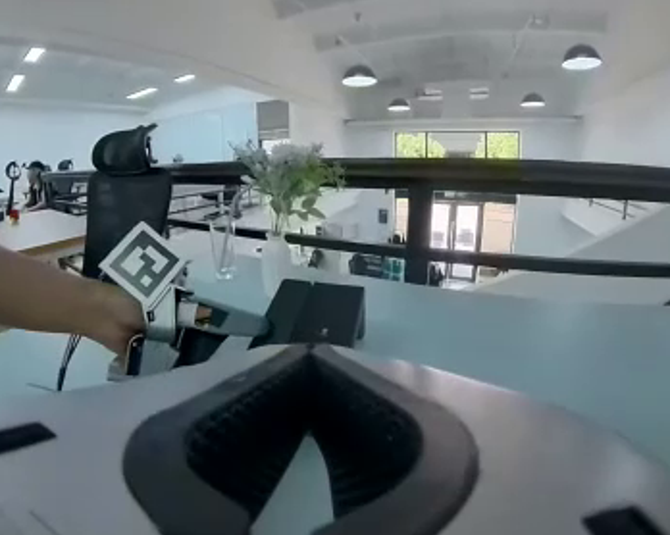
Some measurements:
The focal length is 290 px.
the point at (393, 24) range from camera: 399cm
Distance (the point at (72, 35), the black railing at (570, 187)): 397cm
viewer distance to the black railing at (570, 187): 52cm
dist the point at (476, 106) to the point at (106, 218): 711cm
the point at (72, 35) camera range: 166cm
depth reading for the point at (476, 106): 559cm
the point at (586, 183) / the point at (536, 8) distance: 514cm
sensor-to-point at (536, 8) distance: 289cm
